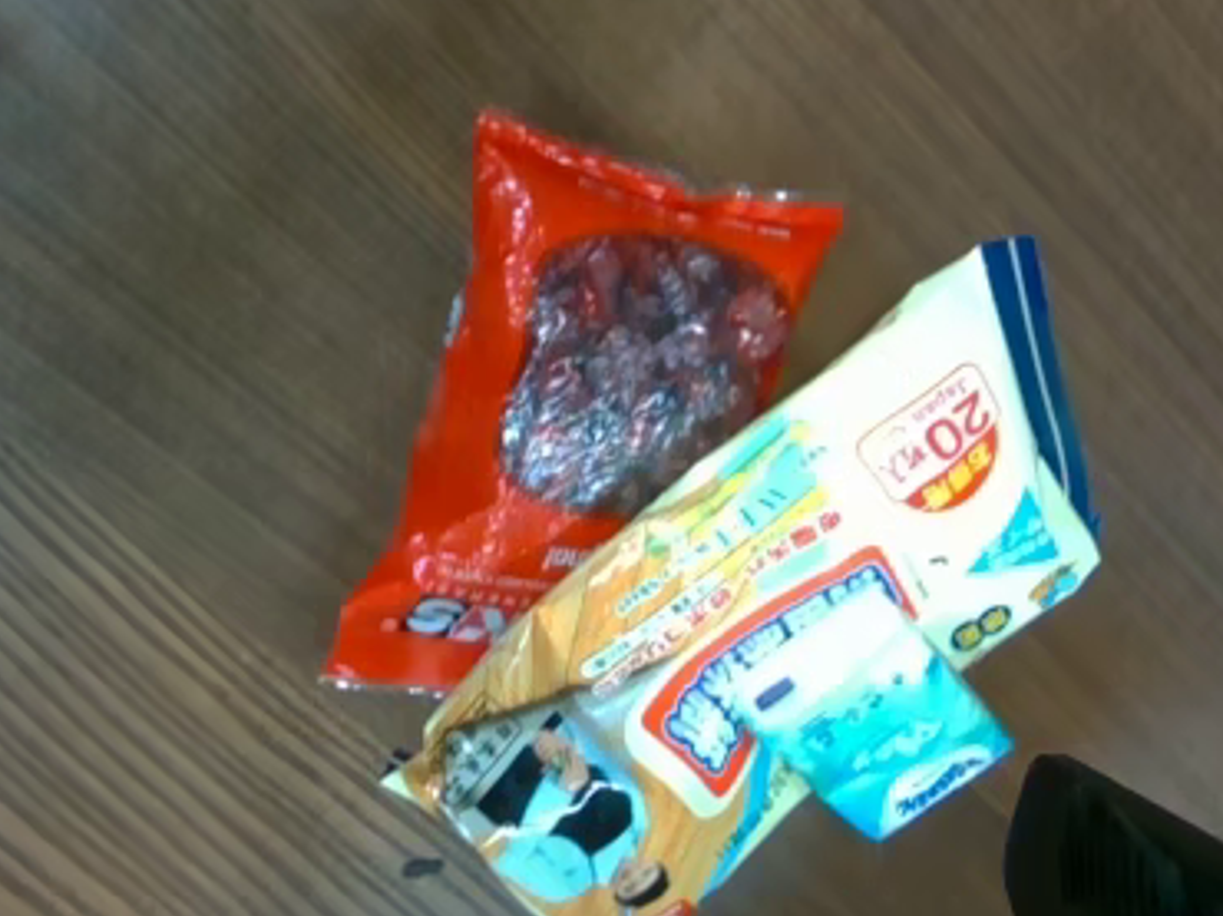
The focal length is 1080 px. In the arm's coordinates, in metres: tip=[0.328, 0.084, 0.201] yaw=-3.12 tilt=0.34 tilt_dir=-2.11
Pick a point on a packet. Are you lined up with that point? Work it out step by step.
Packet: pixel (894, 494)
Spot straight below the gripper: (331, 430)
Offset right in the image: about 0.145 m
Offset up in the image: about -0.013 m
Image right, in the arm's axes = (cos(yaw), sin(yaw)) = (cos(-3.12), sin(-3.12)) = (-1.000, -0.022)
Image up, in the arm's axes = (-sin(yaw), cos(yaw)) = (0.022, -1.000)
Move = offset right * image right + offset up * image up = 0.145 * (-1.000, -0.022) + (-0.013) * (0.022, -1.000) = (-0.145, 0.010) m
Goal = tip + move = (0.328, 0.084) + (-0.145, 0.010) = (0.183, 0.094) m
Length of the move = sqrt((-0.145)^2 + 0.010^2) = 0.145 m
Lined up (within 0.02 m)? 0.145 >= 0.02, so no
